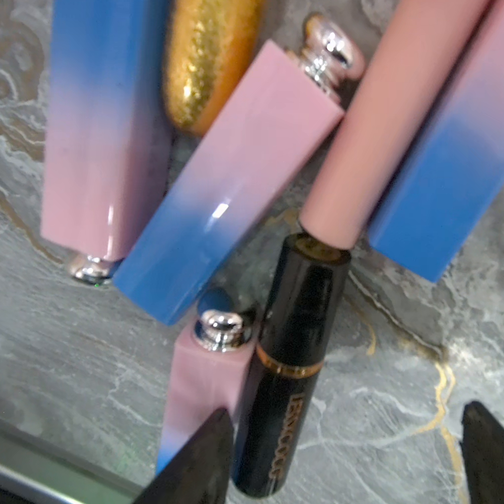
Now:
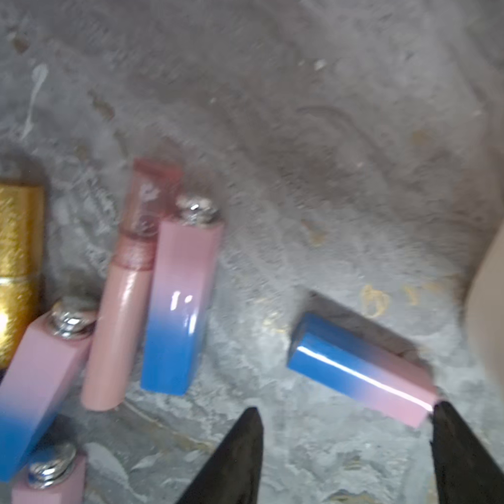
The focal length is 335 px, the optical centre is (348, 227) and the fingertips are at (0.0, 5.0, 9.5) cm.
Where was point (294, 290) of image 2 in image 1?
out of view
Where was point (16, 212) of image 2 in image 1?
out of view
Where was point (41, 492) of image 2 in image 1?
[214, 356]
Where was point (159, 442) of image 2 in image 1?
[368, 330]
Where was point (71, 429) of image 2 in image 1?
[250, 278]
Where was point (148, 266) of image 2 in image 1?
out of view
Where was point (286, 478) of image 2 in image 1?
out of view
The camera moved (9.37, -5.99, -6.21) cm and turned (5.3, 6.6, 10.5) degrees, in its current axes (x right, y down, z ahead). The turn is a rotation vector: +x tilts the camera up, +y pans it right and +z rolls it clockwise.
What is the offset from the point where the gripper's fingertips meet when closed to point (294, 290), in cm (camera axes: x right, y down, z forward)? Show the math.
Same point in image 1: out of view, so can't triangulate
Estimated depth ≈ 15.6 cm
Right of the camera ≈ -2.5 cm
Down from the camera ≈ 2.7 cm
Offset = (right, down, depth) - fingertips = (-2.5, 2.7, 15.6) - (0.0, 5.0, 9.5) = (-2.5, -2.3, 6.1) cm
Would the fingertips close on that exact spot? no
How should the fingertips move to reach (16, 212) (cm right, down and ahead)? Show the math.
Same point in image 1: out of view, so can't triangulate
Estimated depth ≈ 12.5 cm
Right of the camera = (x - centre x) × depth / focal length = (16 - 348) × 12.5 / 335 = -12.4 cm
Down from the camera = (y - centre y) × depth / focal length = (212 - 227) × 12.5 / 335 = -0.6 cm
Offset = (right, down, depth) - fingertips = (-12.4, -0.6, 12.5) - (0.0, 5.0, 9.5) = (-12.4, -5.6, 3.0) cm
Would the fingertips close on that exact spot? no
